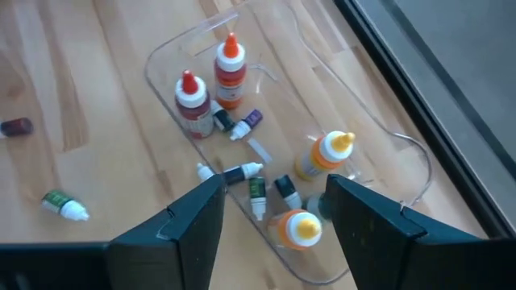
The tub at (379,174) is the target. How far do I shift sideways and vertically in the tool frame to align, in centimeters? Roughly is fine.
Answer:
right 15 cm / down 10 cm
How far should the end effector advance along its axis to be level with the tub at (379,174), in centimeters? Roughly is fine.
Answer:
21 cm
